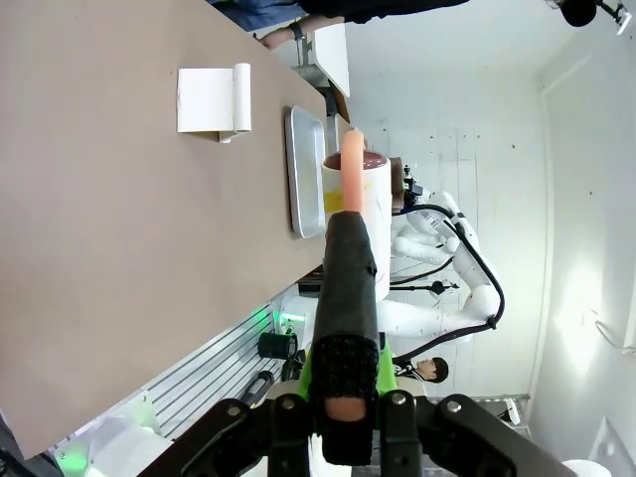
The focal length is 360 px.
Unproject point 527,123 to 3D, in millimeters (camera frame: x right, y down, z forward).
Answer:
(2215, -1279, 3251)

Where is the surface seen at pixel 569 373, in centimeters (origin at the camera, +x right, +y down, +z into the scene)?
(238.2, 122.4, 268.7)

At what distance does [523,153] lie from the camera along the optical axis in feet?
10.877

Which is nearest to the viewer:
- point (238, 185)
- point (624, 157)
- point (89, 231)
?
point (89, 231)

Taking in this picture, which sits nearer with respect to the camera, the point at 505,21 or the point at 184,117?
the point at 184,117

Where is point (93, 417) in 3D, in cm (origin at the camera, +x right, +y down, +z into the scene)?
(-25.5, 19.7, 32.0)

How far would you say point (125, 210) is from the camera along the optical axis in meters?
0.398

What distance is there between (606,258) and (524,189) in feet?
4.427

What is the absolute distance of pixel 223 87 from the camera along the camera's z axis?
0.503 metres

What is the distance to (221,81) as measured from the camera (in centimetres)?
50.2

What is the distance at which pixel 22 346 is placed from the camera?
0.249 metres

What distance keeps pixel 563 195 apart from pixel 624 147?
1155 mm

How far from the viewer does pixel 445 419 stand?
9.4cm

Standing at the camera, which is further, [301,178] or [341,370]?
[301,178]

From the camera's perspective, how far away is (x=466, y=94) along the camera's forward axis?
339.0 cm

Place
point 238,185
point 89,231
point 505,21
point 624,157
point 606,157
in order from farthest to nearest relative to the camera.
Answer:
point 505,21
point 606,157
point 624,157
point 238,185
point 89,231

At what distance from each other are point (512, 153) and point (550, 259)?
3.970 feet

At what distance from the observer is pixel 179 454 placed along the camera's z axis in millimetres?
80

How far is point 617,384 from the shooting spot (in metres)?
1.863

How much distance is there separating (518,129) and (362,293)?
399.7cm

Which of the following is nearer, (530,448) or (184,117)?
(530,448)

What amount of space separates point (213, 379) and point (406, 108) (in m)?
3.517

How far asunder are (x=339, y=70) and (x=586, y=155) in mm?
2397
